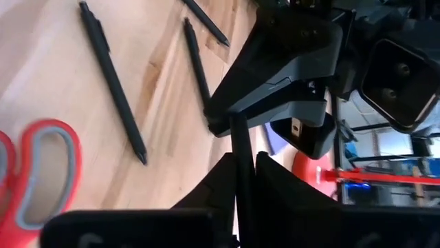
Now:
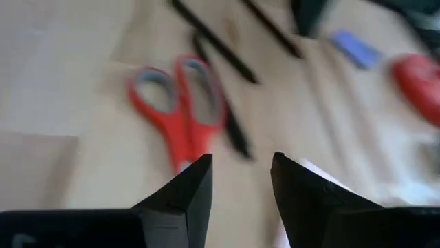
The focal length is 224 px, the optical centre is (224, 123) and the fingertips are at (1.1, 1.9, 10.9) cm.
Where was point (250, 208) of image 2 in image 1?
out of view
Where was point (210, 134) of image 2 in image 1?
[28, 242]
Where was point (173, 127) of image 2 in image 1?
out of view
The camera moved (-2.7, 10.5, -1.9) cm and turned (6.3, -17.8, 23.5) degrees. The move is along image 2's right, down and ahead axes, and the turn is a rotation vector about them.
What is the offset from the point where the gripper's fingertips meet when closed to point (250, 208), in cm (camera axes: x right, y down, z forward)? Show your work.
Match in image 1: out of view, so can't triangulate
Estimated depth ~ 16.4 cm
Right of the camera = (x - centre x) * depth / focal length = (250 - 224) * 16.4 / 224 = 1.9 cm
Down from the camera = (y - centre y) * depth / focal length = (208 - 123) * 16.4 / 224 = 6.2 cm
From the fingertips = (right, down, depth) - fingertips = (1.9, 6.2, 16.4) - (1.1, 1.9, 10.9) = (0.8, 4.3, 5.5) cm
Would closing now pinch that exact spot? no
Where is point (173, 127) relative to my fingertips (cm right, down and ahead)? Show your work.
Match in image 1: out of view, so can't triangulate
Estimated depth ~ 16.2 cm
Right of the camera = (x - centre x) * depth / focal length = (173 - 224) * 16.2 / 224 = -3.7 cm
Down from the camera = (y - centre y) * depth / focal length = (127 - 123) * 16.2 / 224 = 0.3 cm
From the fingertips = (right, down, depth) - fingertips = (-3.7, 0.3, 16.2) - (1.1, 1.9, 10.9) = (-4.8, -1.6, 5.3) cm
Would closing now pinch that exact spot? no
